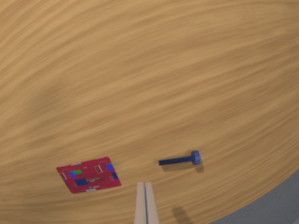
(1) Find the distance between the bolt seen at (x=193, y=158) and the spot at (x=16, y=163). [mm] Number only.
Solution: 271
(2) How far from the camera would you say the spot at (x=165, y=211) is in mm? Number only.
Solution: 248
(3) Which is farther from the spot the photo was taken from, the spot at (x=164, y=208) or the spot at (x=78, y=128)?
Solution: spot at (x=164, y=208)
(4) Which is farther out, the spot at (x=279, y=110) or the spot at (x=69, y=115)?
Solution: spot at (x=279, y=110)
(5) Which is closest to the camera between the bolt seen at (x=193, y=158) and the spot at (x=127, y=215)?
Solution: bolt seen at (x=193, y=158)
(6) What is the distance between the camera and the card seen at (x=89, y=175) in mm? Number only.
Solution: 210
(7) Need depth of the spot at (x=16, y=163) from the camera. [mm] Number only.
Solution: 196
